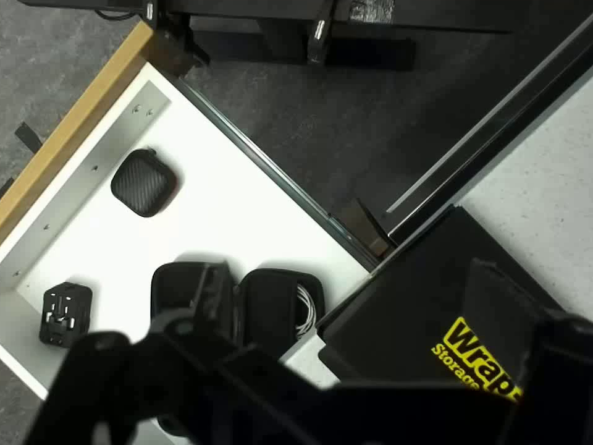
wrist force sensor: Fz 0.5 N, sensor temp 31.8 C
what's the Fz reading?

Fz reads 0.5 N.

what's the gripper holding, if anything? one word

Nothing

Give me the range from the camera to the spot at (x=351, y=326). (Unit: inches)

15.3

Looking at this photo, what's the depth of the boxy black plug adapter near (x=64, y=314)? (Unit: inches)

23.3

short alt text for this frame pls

Overhead view of an open white drawer with small black accessories inside.

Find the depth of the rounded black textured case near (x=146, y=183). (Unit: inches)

21.9

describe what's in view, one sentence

An open white drawer with a wooden front holds several black items, including a rounded case, a plug adapter and an open zip case with a white cable, next to a black box with yellow lettering.

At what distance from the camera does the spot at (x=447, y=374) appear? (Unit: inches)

14.9

